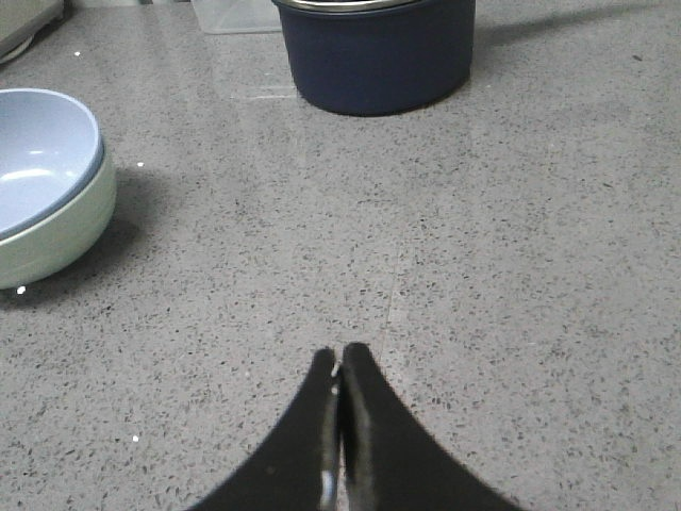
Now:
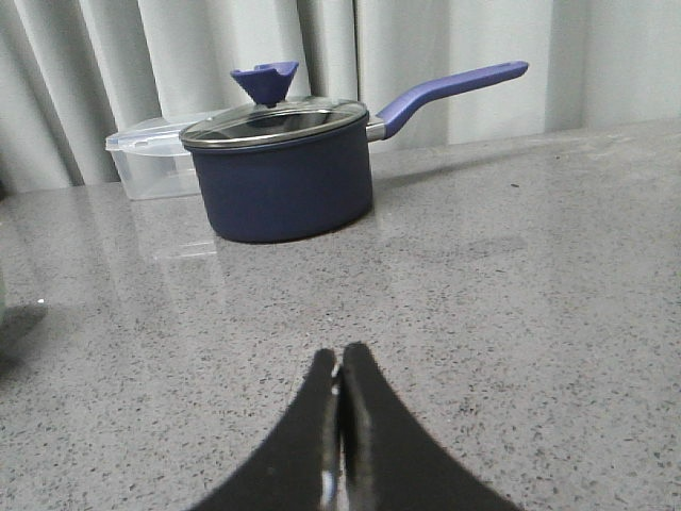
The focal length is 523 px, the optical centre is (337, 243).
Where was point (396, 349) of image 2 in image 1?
[492, 273]
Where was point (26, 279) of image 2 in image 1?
[119, 133]
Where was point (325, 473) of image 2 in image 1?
on the gripper
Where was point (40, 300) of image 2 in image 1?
[140, 164]
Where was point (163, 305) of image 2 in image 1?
[258, 185]
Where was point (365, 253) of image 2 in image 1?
[461, 143]
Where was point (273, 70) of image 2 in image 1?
out of view
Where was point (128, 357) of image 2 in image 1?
[235, 245]
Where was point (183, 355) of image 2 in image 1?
[286, 250]
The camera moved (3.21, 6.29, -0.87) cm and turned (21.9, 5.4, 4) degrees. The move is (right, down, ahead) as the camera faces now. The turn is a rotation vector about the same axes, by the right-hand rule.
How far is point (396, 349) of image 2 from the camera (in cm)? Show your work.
Same point in image 1: (492, 273)
Lens distortion: small
Corrected for the turn = (492, 273) rotated by (-21.9, -5.4, -4) degrees = (461, 475)
Parallax in y = 475 − 349 = 126 px
Pixels from centre = 475 − 243 = 232 px
Depth = (focal length × move down − pixels from centre × move ahead) ÷ parallax = (523 × 6.29 − 232 × (-0.87)) ÷ 126 = (3289.67 − (-201.84)) ÷ 126 = 3491.51 ÷ 126 = 27.7 cm
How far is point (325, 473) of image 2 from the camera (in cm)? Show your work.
Same point in image 1: it moves with the camera, so can't triangulate
Estimated depth ≈ 6.8 cm
